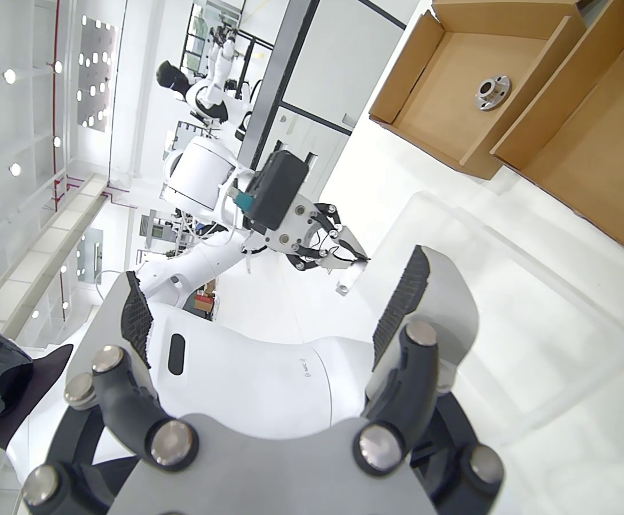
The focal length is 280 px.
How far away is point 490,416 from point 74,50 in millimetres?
5745

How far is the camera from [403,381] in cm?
6.8

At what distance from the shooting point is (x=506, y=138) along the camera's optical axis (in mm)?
359

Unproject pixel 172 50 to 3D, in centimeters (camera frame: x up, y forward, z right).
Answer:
(306.0, 370.5, -206.8)

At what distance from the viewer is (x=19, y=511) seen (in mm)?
2851

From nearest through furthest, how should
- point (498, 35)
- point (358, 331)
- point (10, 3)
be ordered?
point (498, 35) < point (358, 331) < point (10, 3)

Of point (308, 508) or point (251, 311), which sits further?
point (251, 311)

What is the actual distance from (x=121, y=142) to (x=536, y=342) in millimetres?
5536

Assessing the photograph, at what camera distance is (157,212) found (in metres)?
4.686

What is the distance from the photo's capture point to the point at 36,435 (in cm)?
27.0

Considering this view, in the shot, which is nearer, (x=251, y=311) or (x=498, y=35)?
(x=498, y=35)

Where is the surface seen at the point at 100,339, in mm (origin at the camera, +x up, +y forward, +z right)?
(-27, 80, -69)

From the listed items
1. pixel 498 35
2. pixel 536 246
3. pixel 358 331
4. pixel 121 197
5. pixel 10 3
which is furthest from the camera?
pixel 121 197

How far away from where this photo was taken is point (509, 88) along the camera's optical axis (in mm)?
428

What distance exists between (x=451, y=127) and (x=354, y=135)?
0.336 meters

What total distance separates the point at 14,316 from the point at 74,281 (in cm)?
160.1

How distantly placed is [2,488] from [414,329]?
237.08 inches

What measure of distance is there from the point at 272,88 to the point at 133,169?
183.66 inches

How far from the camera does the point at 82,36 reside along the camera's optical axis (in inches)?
131.33

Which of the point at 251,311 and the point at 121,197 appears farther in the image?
the point at 121,197

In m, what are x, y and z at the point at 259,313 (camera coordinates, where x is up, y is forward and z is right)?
(-0.670, 3.164, -0.658)

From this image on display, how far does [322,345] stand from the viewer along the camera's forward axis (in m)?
0.561

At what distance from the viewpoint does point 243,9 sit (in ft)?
11.675
